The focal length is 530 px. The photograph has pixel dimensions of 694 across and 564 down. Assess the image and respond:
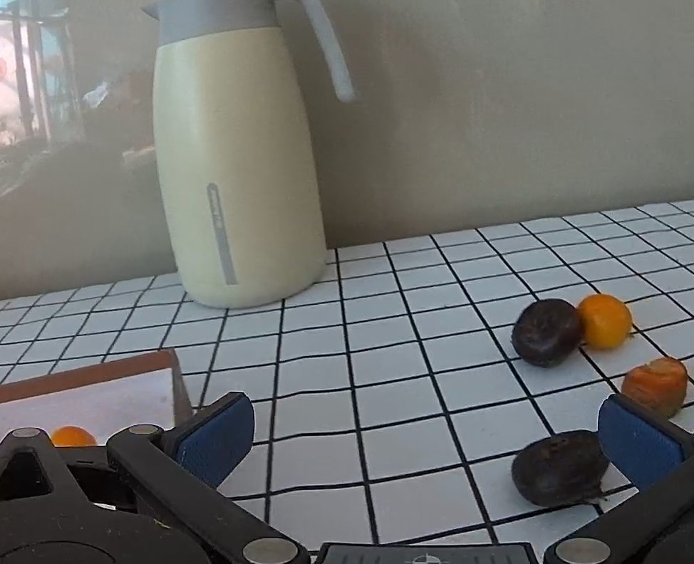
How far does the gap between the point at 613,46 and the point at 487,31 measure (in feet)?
0.493

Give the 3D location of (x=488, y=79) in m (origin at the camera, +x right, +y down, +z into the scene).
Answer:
(0.141, -0.209, 0.506)

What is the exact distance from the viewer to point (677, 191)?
55.5 centimetres

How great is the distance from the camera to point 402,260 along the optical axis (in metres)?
0.479

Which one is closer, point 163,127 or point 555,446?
point 555,446

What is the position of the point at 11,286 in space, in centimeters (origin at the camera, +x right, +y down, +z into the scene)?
(-42.0, 0.8, 56.8)

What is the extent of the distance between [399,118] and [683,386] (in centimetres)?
38.3

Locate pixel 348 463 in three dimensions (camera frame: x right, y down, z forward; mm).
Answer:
(-1, 89, 253)

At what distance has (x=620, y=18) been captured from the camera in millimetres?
478

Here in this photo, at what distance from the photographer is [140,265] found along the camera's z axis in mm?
564

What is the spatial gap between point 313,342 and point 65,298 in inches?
12.28

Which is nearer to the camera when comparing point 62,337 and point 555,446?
point 555,446

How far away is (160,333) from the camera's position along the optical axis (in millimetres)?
412

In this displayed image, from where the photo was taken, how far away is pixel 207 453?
4.47 inches

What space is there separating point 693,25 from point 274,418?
24.15 inches

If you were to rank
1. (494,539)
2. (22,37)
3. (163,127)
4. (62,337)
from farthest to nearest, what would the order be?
(22,37)
(62,337)
(163,127)
(494,539)

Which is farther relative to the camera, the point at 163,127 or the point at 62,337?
the point at 62,337

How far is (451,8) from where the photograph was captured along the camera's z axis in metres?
0.478

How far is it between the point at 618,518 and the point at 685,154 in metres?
0.629

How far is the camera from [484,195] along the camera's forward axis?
21.70 inches

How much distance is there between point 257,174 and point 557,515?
0.310 meters

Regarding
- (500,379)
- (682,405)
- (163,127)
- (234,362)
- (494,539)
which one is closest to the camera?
(494,539)

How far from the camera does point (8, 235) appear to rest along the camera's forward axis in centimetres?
54.5
